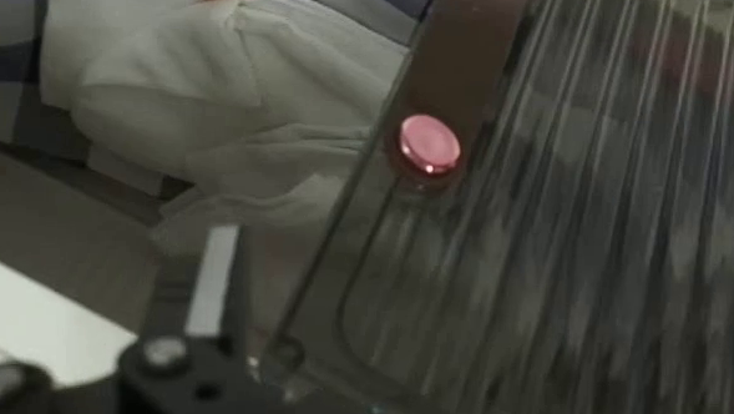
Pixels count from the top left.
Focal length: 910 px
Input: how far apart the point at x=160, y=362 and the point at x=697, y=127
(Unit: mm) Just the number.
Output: 206
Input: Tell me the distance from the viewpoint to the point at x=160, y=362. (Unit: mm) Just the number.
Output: 112
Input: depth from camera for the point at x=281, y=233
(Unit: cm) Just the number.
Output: 44.7
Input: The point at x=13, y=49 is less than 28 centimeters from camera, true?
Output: no
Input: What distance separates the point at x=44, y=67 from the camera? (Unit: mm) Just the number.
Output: 446
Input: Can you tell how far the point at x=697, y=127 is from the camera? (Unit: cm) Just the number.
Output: 27.2
